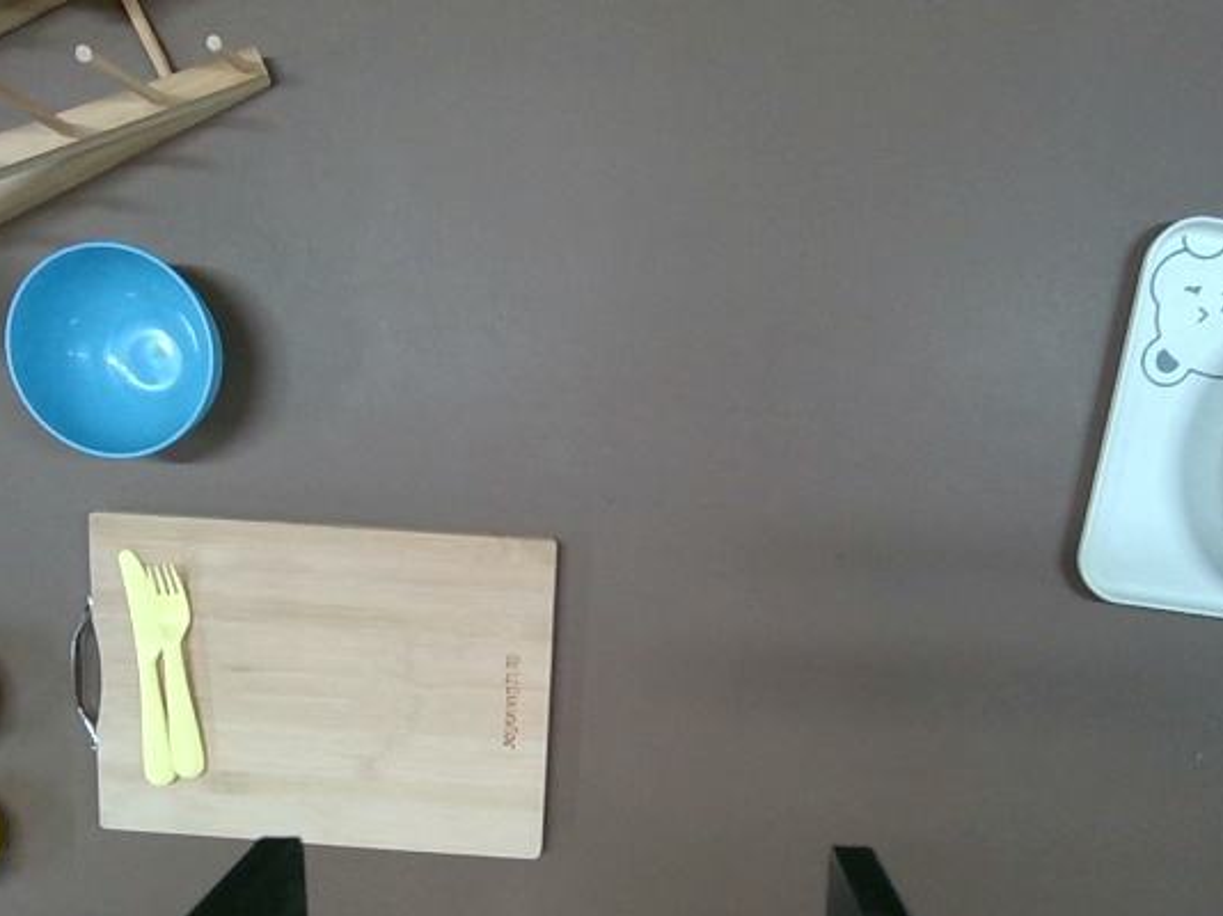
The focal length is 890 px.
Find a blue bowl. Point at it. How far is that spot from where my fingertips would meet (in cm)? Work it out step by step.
Where the fingertips would meet: pixel (567, 895), depth: about 16.4 cm
Blue bowl: pixel (115, 349), depth: about 59.6 cm
Forward = object depth - fingertip depth = 59.6 - 16.4 = 43.2 cm
Right of the fingertips: about -33.3 cm
Down from the fingertips: about -20.5 cm
Distance = sqrt(forward^2 + right^2 + down^2) = sqrt(43.2^2 + (-33.3)^2 + (-20.5)^2) = 58.3 cm
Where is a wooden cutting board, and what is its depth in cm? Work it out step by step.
Position in the image: (342, 688)
Edges: (99, 672), (551, 700)
Apparent span = sqrt((551 - 99)^2 + (700 - 672)^2) = 453 px
Actual span: about 32.9 cm
Depth = focal length * actual span / apparent span = 890 * 32.9 / 453 = 64.6 cm
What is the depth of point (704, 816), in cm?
66.6
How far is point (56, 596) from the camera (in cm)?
64.1
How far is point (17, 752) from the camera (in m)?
0.660
